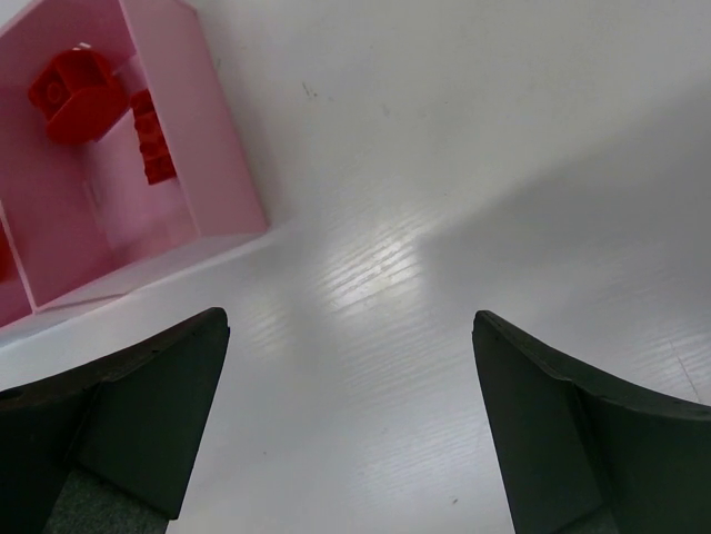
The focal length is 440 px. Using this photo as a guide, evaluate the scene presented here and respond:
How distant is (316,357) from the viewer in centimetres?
29.9

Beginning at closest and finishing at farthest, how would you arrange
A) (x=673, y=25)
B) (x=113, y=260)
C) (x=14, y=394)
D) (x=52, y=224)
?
1. (x=14, y=394)
2. (x=673, y=25)
3. (x=52, y=224)
4. (x=113, y=260)

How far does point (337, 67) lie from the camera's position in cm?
27.0

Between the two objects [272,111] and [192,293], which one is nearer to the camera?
[272,111]

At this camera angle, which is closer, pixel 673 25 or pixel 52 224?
pixel 673 25

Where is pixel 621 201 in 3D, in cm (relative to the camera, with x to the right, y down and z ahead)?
(13.4, -3.2, 22.6)

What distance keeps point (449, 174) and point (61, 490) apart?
22.7cm

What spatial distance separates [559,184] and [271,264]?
188 mm

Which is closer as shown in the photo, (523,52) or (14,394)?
(14,394)

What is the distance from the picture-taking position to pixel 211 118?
0.276 metres

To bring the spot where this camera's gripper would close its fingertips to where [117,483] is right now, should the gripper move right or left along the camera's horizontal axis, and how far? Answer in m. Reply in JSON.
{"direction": "left", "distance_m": 0.043}

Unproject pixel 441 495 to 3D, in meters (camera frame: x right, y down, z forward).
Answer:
(0.049, 0.149, 0.279)

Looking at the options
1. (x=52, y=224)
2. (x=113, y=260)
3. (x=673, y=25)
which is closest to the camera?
(x=673, y=25)

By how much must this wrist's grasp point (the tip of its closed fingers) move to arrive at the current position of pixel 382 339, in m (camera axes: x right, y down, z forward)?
(0.017, 0.030, 0.131)

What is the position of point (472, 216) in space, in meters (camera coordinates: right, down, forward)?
(0.062, -0.027, 0.253)

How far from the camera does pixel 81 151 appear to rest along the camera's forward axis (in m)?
0.345

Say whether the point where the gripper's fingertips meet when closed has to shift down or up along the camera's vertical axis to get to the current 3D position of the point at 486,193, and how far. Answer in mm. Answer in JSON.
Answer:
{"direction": "up", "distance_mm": 59}

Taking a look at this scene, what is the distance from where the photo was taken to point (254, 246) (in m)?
0.305

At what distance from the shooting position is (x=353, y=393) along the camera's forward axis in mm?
292

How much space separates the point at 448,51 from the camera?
0.810 feet

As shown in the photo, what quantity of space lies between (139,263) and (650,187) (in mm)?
281

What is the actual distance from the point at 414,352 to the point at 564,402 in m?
0.196

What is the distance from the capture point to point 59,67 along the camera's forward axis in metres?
0.288

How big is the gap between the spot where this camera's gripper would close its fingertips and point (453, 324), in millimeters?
130

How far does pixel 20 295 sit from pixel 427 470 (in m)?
0.339

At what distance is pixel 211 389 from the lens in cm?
13.6
